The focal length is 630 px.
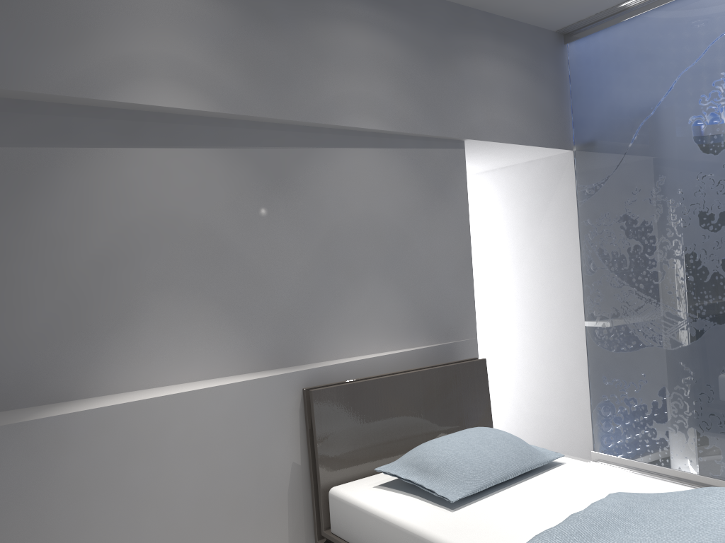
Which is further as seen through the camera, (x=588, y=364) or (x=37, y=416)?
(x=588, y=364)

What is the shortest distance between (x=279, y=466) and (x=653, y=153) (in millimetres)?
2670

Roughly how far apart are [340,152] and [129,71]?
1.02 metres

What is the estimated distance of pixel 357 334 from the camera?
3.03 metres

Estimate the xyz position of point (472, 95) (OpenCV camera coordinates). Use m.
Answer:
(0.61, -0.98, 3.50)

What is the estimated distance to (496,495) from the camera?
7.81 ft

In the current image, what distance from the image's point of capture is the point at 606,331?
12.7 feet

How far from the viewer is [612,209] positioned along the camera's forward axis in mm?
3797

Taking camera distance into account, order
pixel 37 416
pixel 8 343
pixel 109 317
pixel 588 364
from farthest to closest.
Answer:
pixel 588 364 → pixel 109 317 → pixel 8 343 → pixel 37 416

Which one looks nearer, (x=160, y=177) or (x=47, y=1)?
(x=47, y=1)

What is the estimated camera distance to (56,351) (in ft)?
7.48

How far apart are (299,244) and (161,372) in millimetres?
823

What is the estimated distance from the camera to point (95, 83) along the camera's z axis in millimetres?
2305

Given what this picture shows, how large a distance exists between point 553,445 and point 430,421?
171 centimetres

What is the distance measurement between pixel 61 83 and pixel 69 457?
1.30m

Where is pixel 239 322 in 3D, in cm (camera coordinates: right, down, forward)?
(-53, 22, 269)

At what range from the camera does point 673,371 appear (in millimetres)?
3537

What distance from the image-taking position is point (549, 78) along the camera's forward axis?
12.8ft

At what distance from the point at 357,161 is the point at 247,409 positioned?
1304 mm

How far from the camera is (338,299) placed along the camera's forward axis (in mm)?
2975

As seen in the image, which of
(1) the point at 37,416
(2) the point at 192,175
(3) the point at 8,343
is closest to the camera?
(1) the point at 37,416

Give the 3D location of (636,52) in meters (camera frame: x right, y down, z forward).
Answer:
(1.58, -1.27, 3.63)

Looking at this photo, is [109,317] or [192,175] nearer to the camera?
[109,317]
